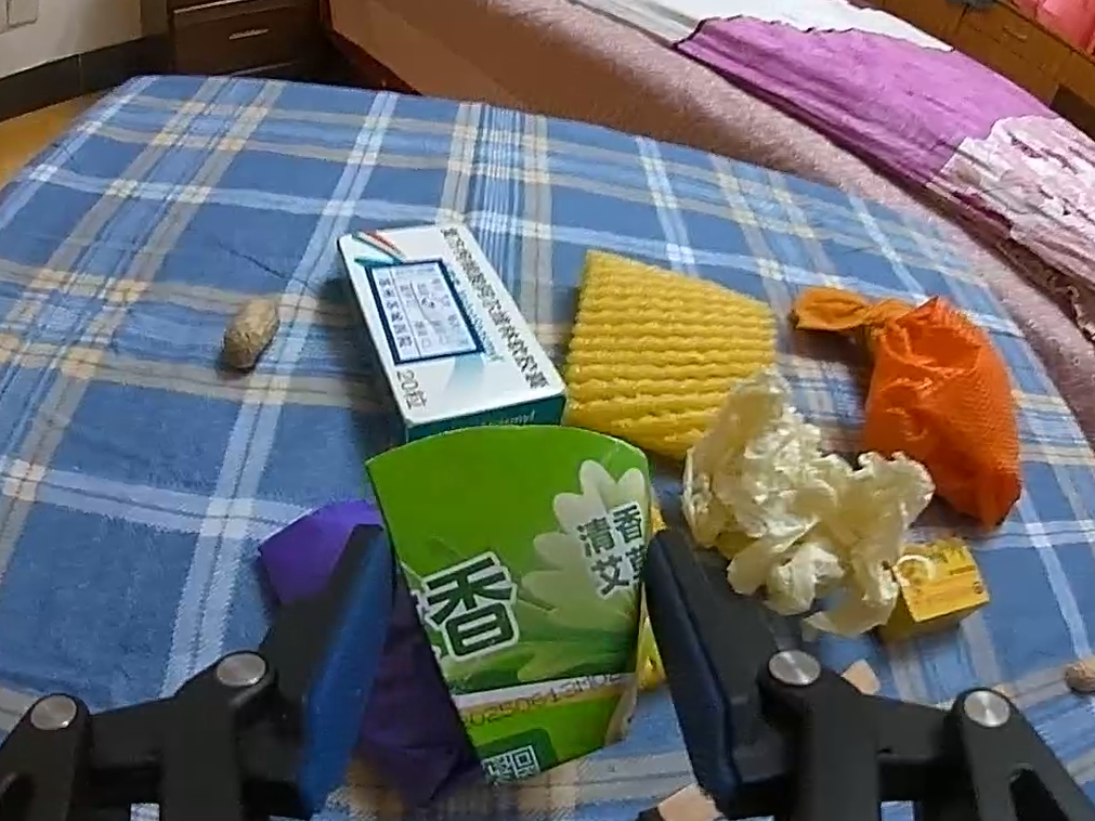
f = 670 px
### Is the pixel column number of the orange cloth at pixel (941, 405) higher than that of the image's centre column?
yes

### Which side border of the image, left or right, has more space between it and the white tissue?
left

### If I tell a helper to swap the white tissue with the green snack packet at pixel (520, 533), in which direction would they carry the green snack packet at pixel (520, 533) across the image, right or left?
right

